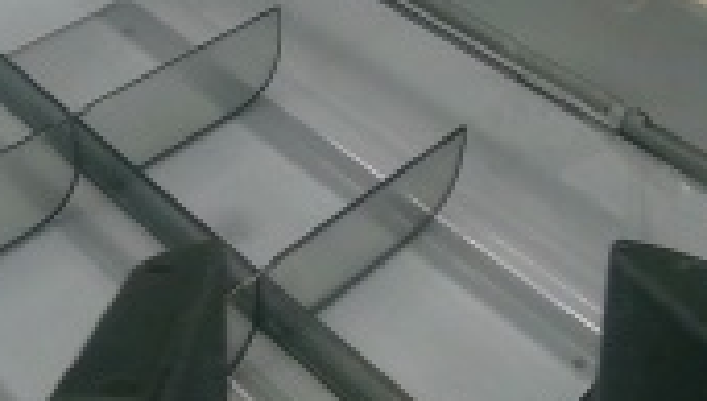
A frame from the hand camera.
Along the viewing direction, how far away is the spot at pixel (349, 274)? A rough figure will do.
19 cm
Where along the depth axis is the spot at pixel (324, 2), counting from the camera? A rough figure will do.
22 cm
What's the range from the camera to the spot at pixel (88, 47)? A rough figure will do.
25 cm
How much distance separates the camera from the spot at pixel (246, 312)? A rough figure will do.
17 cm
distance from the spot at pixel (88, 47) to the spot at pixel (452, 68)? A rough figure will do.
11 cm
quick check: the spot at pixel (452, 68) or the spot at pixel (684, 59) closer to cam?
the spot at pixel (452, 68)
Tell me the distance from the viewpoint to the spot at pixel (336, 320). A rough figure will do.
19 cm
